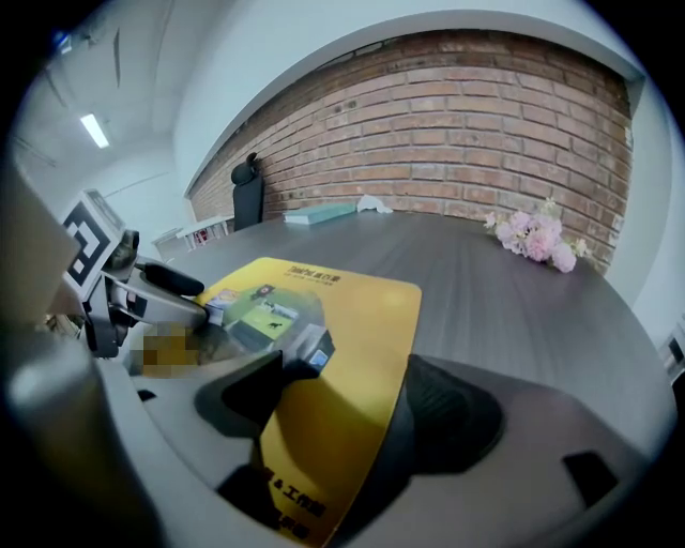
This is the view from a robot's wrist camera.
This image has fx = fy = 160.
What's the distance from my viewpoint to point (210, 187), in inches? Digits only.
61.9
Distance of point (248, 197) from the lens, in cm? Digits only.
87.9
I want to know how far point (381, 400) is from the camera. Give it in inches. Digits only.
3.3
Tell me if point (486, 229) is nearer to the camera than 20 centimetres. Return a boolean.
False
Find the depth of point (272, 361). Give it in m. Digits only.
0.072
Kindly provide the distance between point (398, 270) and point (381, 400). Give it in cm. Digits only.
16.4
